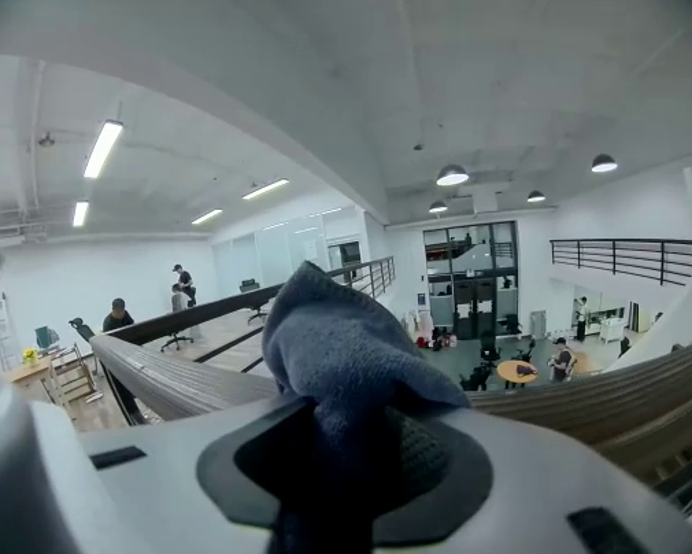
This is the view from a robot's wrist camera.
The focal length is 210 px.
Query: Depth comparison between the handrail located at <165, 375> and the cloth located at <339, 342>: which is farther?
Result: the handrail
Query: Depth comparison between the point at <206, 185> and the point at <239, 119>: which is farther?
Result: the point at <206, 185>
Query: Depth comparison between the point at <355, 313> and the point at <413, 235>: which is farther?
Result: the point at <413, 235>
